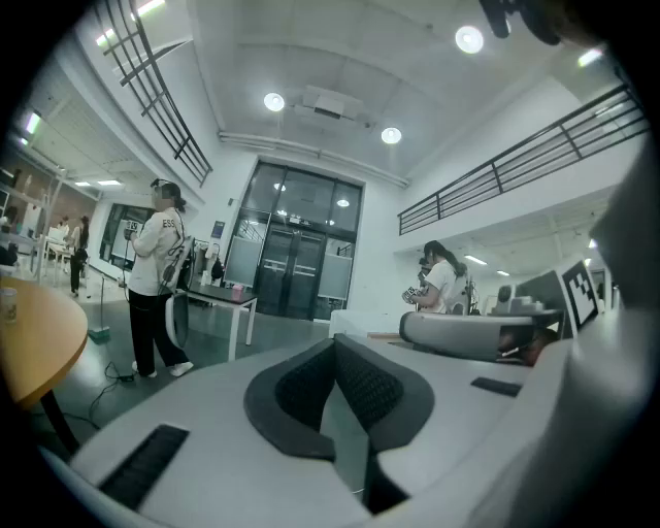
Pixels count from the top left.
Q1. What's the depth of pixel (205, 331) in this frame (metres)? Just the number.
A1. 2.13

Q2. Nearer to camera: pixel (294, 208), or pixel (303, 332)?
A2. pixel (303, 332)

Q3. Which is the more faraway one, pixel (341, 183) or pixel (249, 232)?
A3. pixel (341, 183)

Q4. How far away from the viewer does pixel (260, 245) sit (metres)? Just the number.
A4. 4.31

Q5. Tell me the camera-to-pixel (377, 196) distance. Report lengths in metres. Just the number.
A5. 4.98

